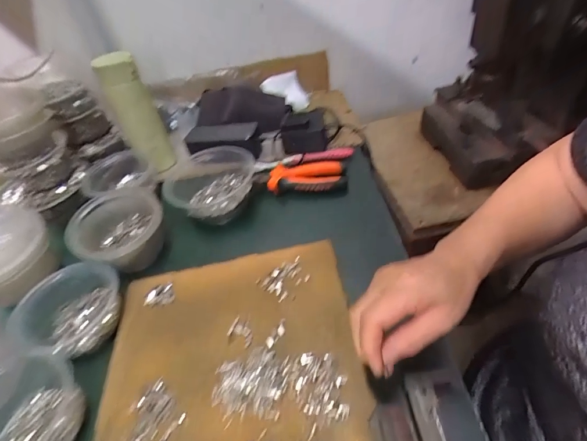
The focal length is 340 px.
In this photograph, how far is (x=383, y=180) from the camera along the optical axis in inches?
21.57

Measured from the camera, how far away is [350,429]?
29.5 cm

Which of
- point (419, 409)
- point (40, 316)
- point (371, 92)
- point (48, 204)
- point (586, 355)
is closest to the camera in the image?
point (586, 355)

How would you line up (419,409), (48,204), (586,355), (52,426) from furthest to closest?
(48,204) > (52,426) > (419,409) > (586,355)

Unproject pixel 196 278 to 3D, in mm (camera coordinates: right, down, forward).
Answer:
(-124, 75, 441)

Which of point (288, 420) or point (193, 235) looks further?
point (193, 235)

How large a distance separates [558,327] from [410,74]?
0.646 meters

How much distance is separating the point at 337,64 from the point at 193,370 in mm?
572

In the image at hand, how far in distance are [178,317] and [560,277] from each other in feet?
1.216

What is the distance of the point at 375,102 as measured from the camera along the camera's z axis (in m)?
0.788

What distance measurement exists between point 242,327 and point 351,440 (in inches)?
6.02

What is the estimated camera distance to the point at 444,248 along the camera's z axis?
32.7cm

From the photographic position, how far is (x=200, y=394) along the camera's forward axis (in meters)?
0.338

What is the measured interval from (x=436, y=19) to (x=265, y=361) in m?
0.689

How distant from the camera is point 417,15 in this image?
0.622 meters

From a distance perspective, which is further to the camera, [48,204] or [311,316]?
[48,204]

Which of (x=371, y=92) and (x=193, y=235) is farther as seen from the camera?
(x=371, y=92)

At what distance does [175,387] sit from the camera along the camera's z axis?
0.345 m

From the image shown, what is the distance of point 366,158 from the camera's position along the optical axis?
57.9cm

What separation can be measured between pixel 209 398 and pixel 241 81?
607mm

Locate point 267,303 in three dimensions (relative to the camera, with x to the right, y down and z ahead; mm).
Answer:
(-30, 97, 399)

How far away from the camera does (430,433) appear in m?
0.267

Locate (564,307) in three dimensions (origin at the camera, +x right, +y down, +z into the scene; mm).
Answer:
(187, 60, 237)
